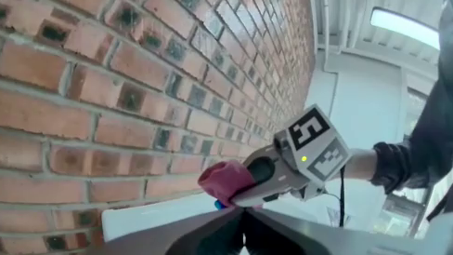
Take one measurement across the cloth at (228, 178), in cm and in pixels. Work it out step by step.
Actual span ≈ 7.0 cm
Opposite edges: (210, 194), (243, 166)
Span in the image = √((243 - 210)² + (194 - 166)²) = 43 px
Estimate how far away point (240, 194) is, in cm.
20.9
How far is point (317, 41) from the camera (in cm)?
158.6
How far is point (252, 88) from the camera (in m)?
0.534
